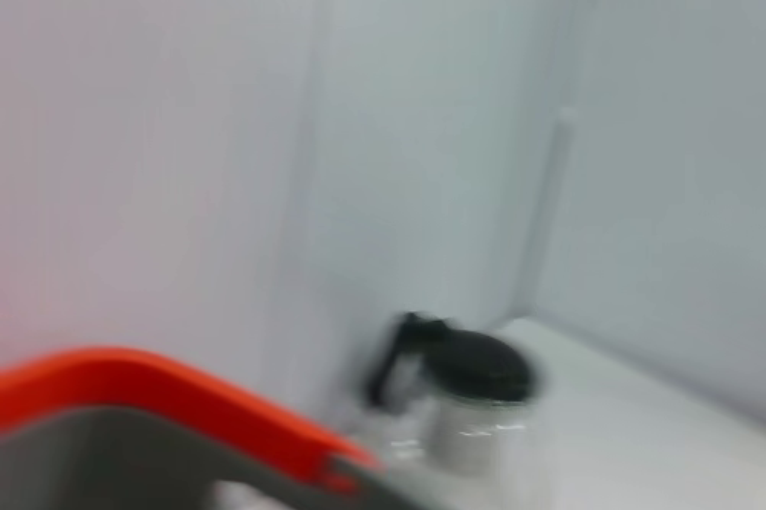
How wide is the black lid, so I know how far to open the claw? Roughly 7.4 centimetres
